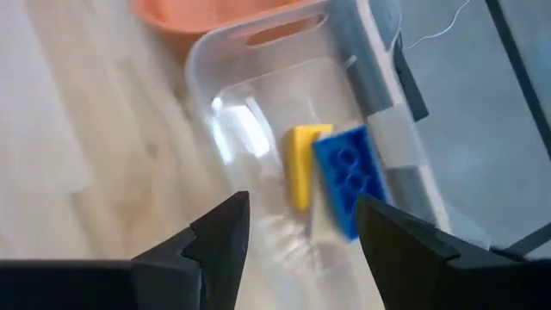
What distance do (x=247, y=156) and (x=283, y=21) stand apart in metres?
0.105

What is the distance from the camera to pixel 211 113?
0.226m

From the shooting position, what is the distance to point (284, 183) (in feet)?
0.766

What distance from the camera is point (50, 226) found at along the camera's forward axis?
0.656 feet

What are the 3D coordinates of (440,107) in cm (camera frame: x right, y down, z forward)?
(69.7, -21.0, 119.2)

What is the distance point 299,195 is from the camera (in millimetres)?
203

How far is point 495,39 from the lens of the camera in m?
1.274

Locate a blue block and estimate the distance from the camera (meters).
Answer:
(349,176), 0.191 meters

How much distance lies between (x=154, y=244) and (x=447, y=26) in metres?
1.471

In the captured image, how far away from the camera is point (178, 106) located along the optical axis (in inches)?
8.73

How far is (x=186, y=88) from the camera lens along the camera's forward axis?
22.4cm

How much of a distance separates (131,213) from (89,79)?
0.107m

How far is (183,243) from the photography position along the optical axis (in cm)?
6.6

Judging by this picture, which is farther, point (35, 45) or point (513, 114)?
point (513, 114)

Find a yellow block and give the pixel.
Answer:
(303, 164)

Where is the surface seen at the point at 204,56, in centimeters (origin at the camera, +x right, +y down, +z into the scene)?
(-4.3, -5.9, 16.5)

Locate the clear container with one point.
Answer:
[257,77]

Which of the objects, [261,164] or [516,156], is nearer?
[261,164]

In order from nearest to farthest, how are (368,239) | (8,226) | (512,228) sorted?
(368,239) < (8,226) < (512,228)

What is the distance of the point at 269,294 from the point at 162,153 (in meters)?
0.141
